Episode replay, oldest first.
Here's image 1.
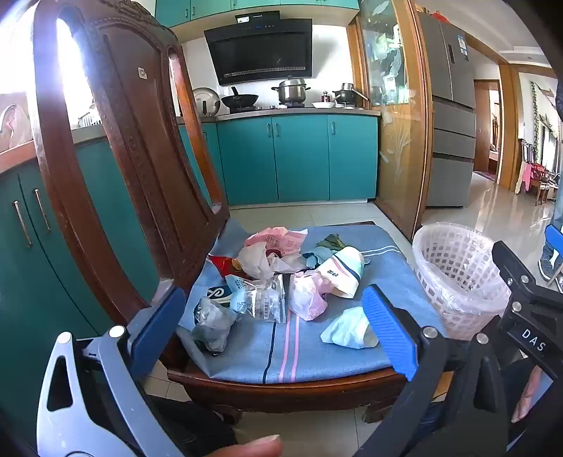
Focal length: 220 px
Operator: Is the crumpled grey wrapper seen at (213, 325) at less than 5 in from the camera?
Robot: Nope
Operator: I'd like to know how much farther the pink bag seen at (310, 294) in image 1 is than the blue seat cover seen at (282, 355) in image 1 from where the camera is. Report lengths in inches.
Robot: Approximately 1.7 in
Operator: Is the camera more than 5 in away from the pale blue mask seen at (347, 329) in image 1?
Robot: Yep
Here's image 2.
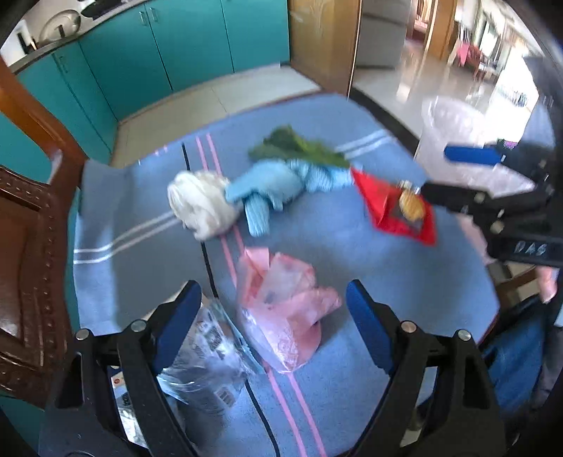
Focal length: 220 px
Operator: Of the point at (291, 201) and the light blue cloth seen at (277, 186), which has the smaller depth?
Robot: The light blue cloth seen at (277, 186)
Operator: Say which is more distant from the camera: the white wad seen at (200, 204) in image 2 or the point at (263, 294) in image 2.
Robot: The white wad seen at (200, 204) in image 2
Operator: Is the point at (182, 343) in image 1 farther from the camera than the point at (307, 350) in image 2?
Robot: Yep
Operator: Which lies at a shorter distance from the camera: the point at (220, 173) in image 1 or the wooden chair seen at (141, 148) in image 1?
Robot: The wooden chair seen at (141, 148) in image 1
